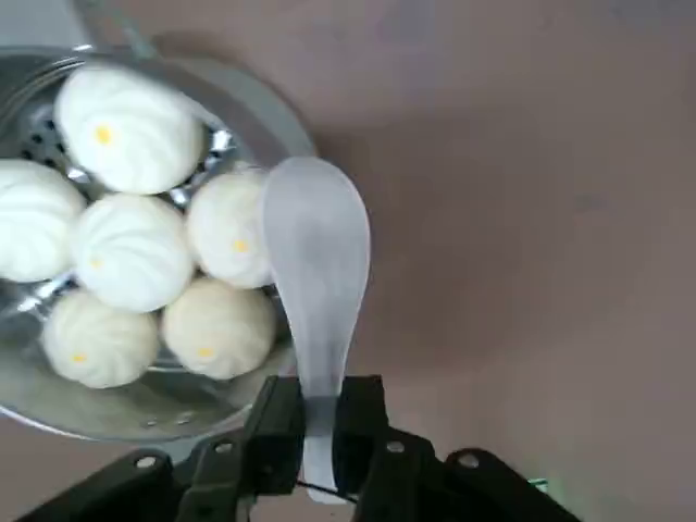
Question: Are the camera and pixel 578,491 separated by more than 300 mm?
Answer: yes

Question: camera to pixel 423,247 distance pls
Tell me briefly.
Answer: Looks like 451 mm.

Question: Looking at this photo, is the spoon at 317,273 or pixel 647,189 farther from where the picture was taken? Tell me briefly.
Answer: Looks like pixel 647,189.

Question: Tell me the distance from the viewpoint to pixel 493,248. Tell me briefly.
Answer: 453 mm or so.

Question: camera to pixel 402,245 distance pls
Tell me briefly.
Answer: Roughly 449 mm from the viewpoint.

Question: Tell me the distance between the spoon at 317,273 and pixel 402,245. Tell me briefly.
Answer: roughly 315 mm

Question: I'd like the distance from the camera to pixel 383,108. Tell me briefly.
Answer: 393 mm from the camera.

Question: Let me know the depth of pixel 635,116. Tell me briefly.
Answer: The depth is 400 mm.

